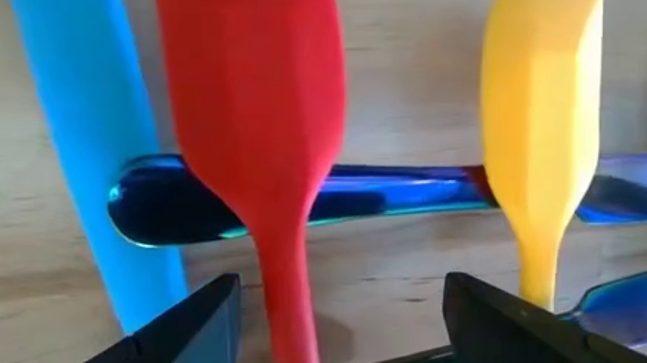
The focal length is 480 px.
How much should the end effector move right or left, up or down, and forward or back to get to the yellow spatula at (544, 90), in inches? Round it. Positive means left and up and forward.
[-2, 2, 1]
Is 3 in more than the distance from the fingertips to the red spatula at (259, 90)? Write 1 for yes and 0 for no.
1
Tell me how far into the scene the light blue spatula at (76, 90) sits, measured from the camera. Answer in inches. Round it.
4
In this wrist-cam shot, is the light blue spatula at (76, 90) on the left or the right side of the fingers?
left
